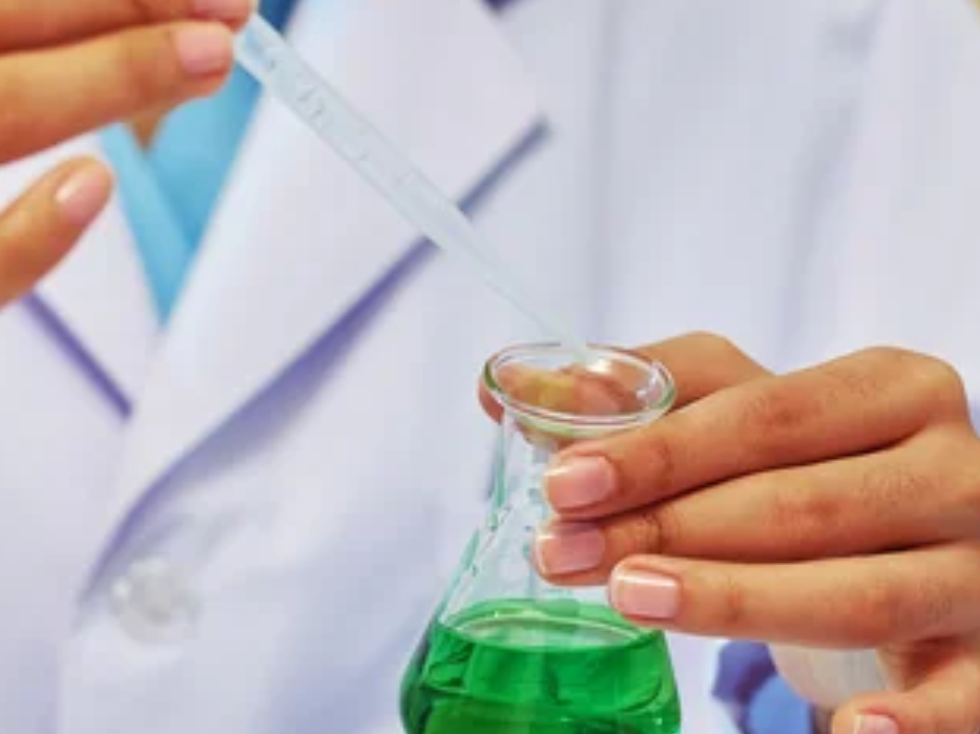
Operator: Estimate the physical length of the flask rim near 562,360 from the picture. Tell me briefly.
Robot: About 3.6 cm, I think.
